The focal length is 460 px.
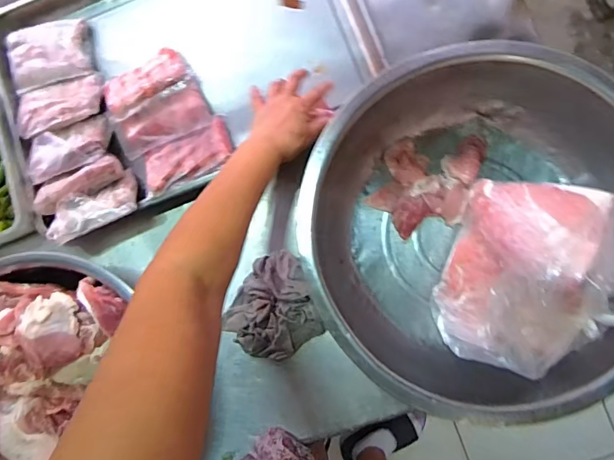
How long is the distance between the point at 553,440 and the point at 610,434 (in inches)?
5.63

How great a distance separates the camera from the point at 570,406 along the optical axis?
20.73 inches

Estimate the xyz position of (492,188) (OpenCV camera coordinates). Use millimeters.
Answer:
(237, -53, 587)

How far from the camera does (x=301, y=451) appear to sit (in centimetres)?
63.8

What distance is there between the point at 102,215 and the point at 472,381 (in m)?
0.558

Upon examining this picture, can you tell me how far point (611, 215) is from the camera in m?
0.520

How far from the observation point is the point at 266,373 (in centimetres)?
69.1

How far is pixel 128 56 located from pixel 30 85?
169 millimetres

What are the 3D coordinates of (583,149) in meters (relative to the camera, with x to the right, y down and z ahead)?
(0.380, -0.110, 0.631)

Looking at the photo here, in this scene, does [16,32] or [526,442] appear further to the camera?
[526,442]

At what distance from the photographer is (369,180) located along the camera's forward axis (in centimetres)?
67.8

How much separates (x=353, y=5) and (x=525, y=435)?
118.4 centimetres

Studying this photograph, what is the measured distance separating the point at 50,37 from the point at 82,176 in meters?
0.253

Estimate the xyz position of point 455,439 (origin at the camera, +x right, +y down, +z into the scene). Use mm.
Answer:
(408, 573, 1256)

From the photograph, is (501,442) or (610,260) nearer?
(610,260)

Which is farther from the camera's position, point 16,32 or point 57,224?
point 16,32

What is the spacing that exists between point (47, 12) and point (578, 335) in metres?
0.889

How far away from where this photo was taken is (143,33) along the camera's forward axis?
2.625 feet

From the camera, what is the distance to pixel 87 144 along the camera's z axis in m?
0.676

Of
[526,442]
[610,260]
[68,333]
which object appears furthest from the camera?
[526,442]

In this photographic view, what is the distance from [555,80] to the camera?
625mm

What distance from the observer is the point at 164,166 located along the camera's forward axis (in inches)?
26.67

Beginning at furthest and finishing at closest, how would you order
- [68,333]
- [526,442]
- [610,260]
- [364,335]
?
1. [526,442]
2. [364,335]
3. [68,333]
4. [610,260]
